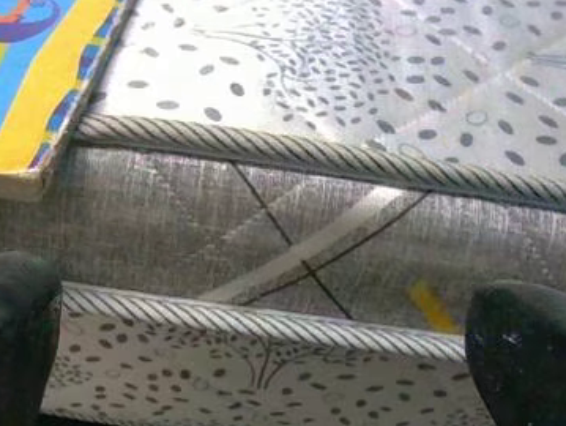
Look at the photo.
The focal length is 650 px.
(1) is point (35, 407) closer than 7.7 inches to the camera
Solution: Yes
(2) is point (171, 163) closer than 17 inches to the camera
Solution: Yes
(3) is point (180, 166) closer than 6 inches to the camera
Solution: No
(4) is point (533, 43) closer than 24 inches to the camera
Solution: Yes
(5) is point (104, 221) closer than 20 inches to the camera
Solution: Yes
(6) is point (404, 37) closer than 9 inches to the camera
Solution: No
